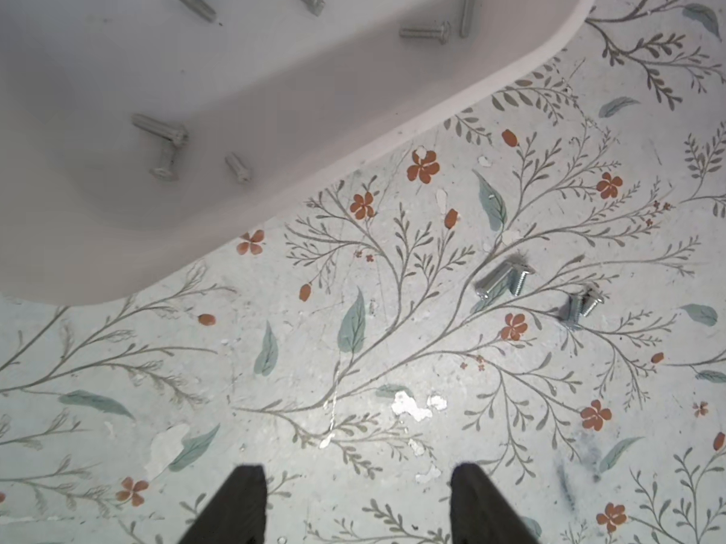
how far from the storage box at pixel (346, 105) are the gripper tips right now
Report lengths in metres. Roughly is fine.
approximately 0.16 m
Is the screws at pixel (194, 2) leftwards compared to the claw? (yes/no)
yes
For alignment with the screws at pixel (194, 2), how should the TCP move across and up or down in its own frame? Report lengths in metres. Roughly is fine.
0.08 m to the left, 0.10 m up
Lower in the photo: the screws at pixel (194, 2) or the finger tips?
the finger tips
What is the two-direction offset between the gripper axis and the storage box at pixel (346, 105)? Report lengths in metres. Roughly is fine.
0.01 m to the left, 0.06 m up
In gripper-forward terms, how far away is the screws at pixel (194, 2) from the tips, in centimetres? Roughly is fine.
approximately 15 cm
